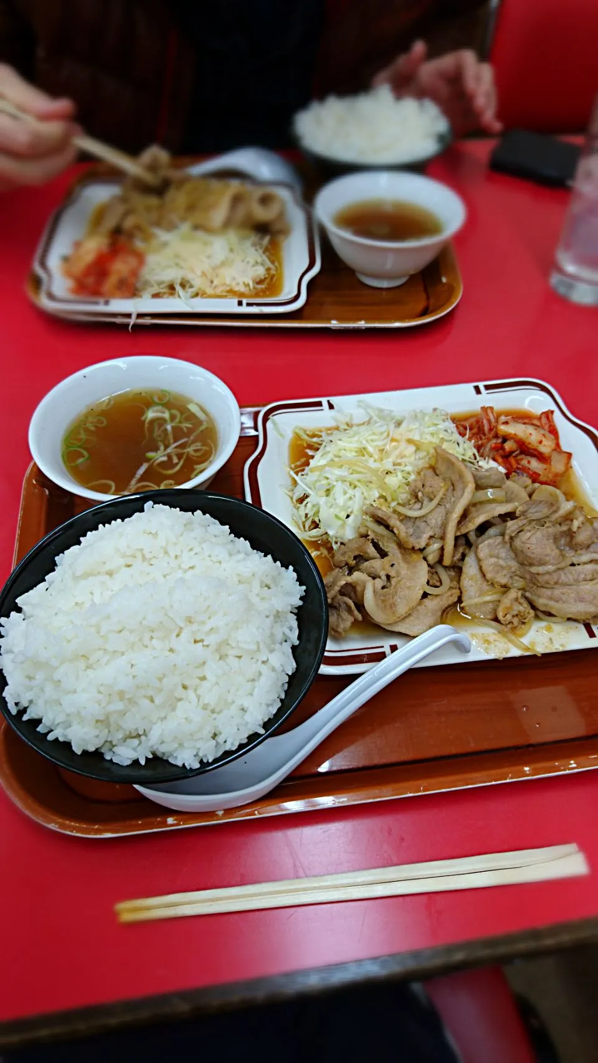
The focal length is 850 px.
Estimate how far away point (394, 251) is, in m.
0.73
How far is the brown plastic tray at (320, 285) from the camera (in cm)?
71.5
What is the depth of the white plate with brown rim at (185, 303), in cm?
71.7
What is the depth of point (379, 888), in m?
0.47
